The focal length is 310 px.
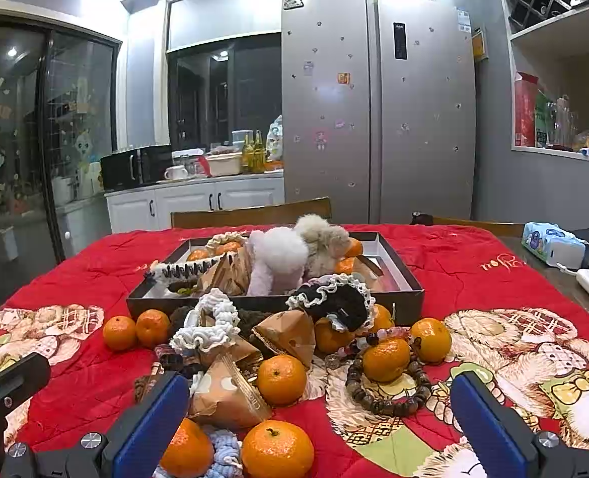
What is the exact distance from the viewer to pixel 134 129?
7.156ft

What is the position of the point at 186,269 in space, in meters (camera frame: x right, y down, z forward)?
(-0.134, 0.034, 0.366)

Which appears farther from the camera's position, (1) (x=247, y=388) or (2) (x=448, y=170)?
(2) (x=448, y=170)

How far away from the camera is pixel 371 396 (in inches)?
7.56

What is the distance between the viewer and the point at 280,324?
24.3 centimetres

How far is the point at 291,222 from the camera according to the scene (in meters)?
0.981

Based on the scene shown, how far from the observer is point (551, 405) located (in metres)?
0.153

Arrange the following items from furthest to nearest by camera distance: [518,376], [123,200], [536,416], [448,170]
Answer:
[123,200], [448,170], [518,376], [536,416]

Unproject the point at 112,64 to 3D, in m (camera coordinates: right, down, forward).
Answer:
(-1.514, -1.506, 1.946)

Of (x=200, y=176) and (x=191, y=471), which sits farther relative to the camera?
(x=200, y=176)

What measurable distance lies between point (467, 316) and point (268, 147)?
1.815 metres

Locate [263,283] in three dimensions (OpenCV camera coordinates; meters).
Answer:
(-0.033, 0.046, 0.319)

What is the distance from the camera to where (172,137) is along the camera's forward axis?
2.273m

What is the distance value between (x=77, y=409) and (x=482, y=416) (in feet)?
0.930

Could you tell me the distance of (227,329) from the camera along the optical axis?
0.217 meters

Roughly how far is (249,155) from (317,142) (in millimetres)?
656

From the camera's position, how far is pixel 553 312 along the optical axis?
0.276 m

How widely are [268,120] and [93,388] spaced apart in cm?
217.0

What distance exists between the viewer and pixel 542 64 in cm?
83.5

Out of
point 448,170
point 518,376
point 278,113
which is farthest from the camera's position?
point 278,113

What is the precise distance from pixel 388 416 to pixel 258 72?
236.1 centimetres

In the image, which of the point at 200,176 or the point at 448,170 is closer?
the point at 448,170

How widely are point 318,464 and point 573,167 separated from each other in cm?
104.6
